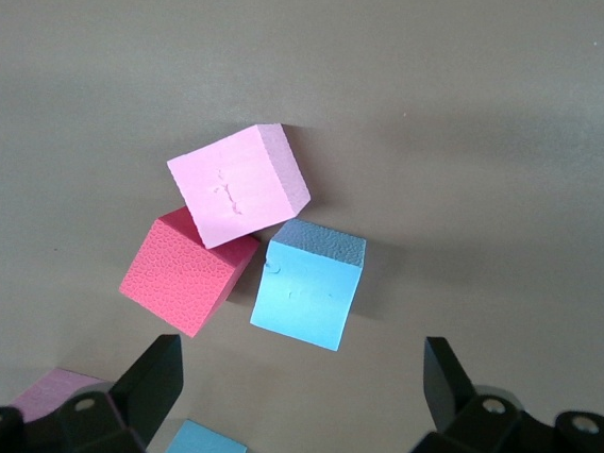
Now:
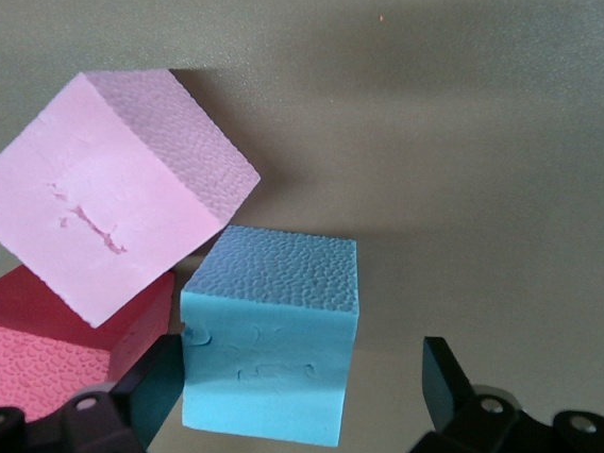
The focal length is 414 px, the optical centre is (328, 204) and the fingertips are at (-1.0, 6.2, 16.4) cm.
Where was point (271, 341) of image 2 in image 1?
[312, 277]
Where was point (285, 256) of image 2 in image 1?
[324, 238]
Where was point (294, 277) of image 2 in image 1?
[329, 247]
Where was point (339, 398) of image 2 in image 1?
[343, 318]
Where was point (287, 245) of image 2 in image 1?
[325, 233]
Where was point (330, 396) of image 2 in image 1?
[338, 316]
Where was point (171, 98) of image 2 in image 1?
[281, 142]
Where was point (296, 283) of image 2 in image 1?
[330, 250]
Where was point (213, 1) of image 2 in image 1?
[313, 91]
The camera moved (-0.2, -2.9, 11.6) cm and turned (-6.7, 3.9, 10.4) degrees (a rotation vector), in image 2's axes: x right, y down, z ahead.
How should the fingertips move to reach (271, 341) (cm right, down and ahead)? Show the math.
Match in image 1: (312, 277)
Lens distortion: small
Without the rotation = (312, 277) rotated by (6.7, -3.9, -10.4) degrees = (293, 233)
Shift in y = 233 - 341 = -108 px
Pixels from centre = 233 - 204 = 29 px
Depth = (focal length * move down - pixels from centre * move ahead) / shift = (414 * (-2.9) - 29 * 11.6) / (-108) = (-1200.6 - 336.4) / (-108) = -1537 / (-108) = 14.2 cm
Right of the camera = (x - centre x) * depth / focal length = (271 - 328) * 14.2 / 414 = -2.0 cm
Down from the camera = (y - centre y) * depth / focal length = (341 - 204) * 14.2 / 414 = 4.7 cm
Offset = (right, down, depth) - fingertips = (-2.0, 4.7, 14.2) - (-1.0, 6.2, 16.4) = (-1.0, -1.5, -2.2) cm
If I closed now, would that point be between the fingertips? maybe
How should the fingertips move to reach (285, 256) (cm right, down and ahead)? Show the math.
Match in image 1: (324, 238)
Lens distortion: small
Without the rotation = (324, 238) rotated by (6.7, -3.9, -10.4) degrees = (298, 192)
Shift in y = 192 - 256 = -64 px
Pixels from centre = 192 - 204 = -12 px
Depth = (focal length * move down - pixels from centre * move ahead) / shift = (414 * (-2.9) - (-12) * 11.6) / (-64) = (-1200.6 - (-139.2)) / (-64) = -1061.4 / (-64) = 16.6 cm
Right of the camera = (x - centre x) * depth / focal length = (285 - 328) * 16.6 / 414 = -1.7 cm
Down from the camera = (y - centre y) * depth / focal length = (256 - 204) * 16.6 / 414 = 2.1 cm
Offset = (right, down, depth) - fingertips = (-1.7, 2.1, 16.6) - (-1.0, 6.2, 16.4) = (-0.7, -4.1, 0.2) cm
If I closed now, would that point be between the fingertips? no
